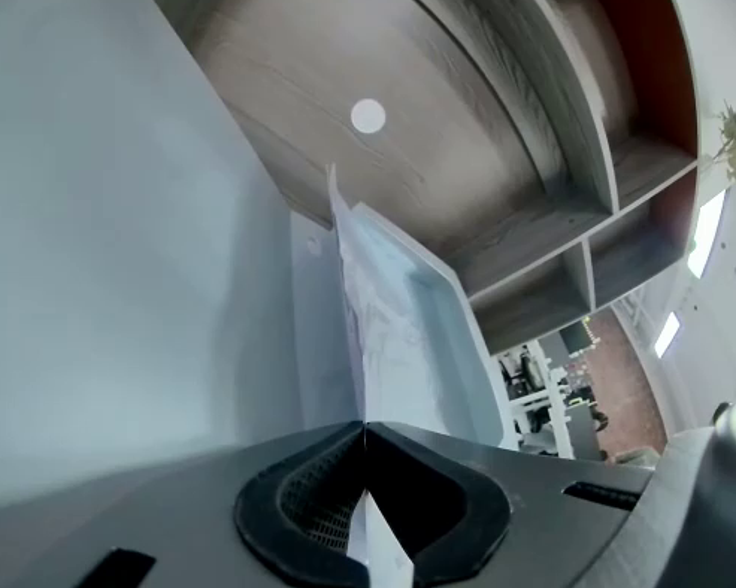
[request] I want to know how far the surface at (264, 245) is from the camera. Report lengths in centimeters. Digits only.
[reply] 16.3
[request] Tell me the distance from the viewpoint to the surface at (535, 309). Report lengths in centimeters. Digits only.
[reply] 50.2
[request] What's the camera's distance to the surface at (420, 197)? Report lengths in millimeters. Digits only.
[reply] 383
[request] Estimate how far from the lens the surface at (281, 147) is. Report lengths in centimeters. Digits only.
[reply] 30.1
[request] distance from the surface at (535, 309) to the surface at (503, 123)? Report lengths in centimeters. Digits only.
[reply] 43.1
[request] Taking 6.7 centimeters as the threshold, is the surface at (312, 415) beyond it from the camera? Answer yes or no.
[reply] yes
